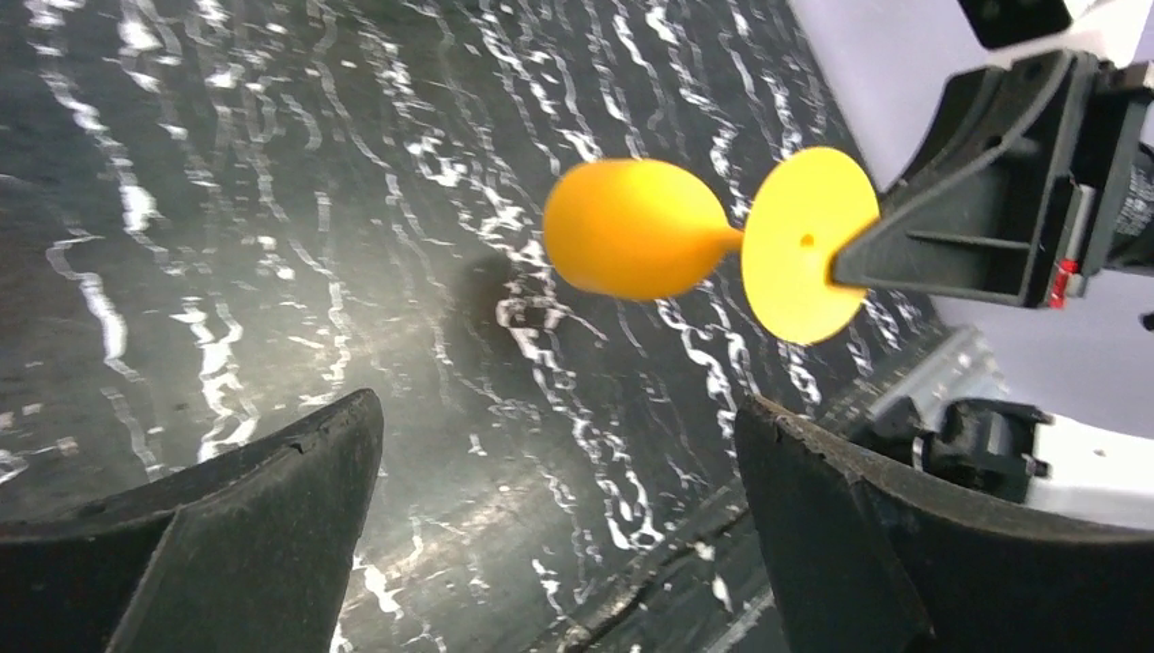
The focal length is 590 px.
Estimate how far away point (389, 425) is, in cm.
37.2
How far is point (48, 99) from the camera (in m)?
0.322
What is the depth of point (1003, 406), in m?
0.479
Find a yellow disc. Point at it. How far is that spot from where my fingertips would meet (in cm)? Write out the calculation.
Where the fingertips would meet: pixel (557, 402), depth ≈ 14.9 cm
Yellow disc: pixel (815, 203), depth ≈ 22.4 cm
Forward = object depth − fingertip depth = 22.4 − 14.9 = 7.5 cm
Right of the fingertips ≈ 9.8 cm
Down from the fingertips ≈ -6.7 cm
Straight-line distance = √(forward² + right² + down²) = √(7.5² + 9.8² + (-6.7)²) = 14.0 cm
